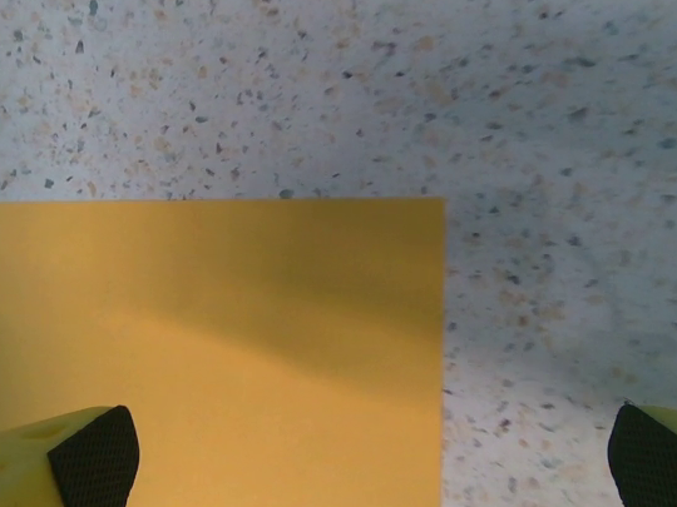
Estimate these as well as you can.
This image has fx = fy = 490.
**What's the camera's distance to point x=319, y=16 (inches)?**
4.8

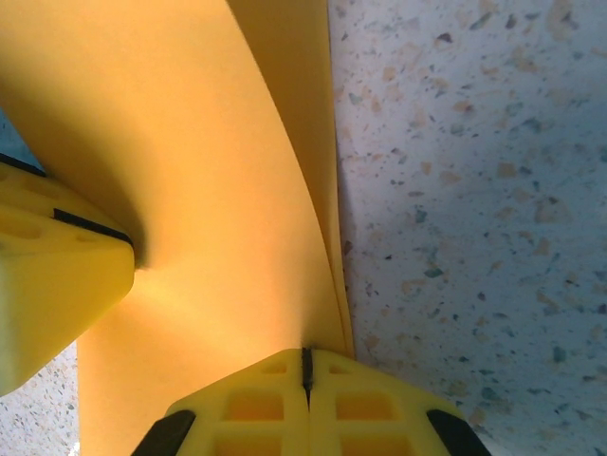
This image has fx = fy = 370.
**What's the camera's distance to point x=93, y=330 (inches)?**
5.1

